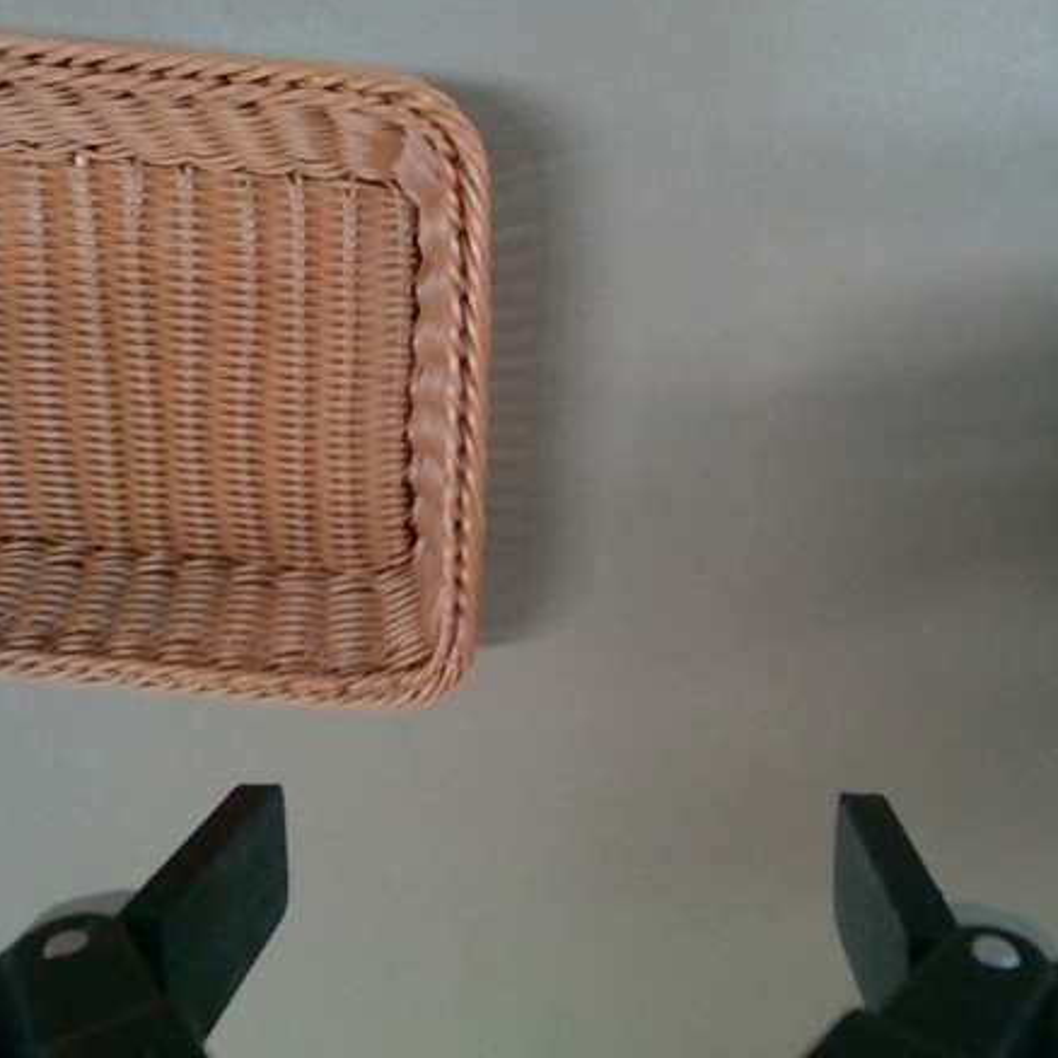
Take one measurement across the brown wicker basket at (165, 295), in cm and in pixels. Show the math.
Real size ≈ 24.9 cm
Edges: (131, 685), (180, 51)
Size in pixels = √((180 - 131)² + (685 - 51)²) = 636 px
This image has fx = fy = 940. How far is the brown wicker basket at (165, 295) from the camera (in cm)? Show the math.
Distance from the camera = focal length × real size / size in pixels = 940 × 24.9 / 636 = 36.8 cm
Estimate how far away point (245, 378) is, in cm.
40.2
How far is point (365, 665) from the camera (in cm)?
39.8
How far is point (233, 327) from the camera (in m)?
0.40
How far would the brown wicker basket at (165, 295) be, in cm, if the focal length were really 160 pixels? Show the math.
Distance from the camera = focal length × real size / size in pixels = 160 × 24.9 / 636 = 6.3 cm
